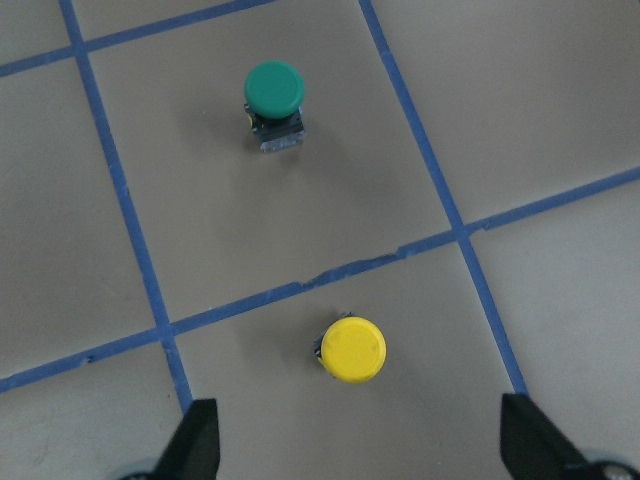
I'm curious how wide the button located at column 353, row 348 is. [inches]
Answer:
1.6 in, roughly.
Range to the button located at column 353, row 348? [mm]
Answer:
Somewhere near 275 mm.
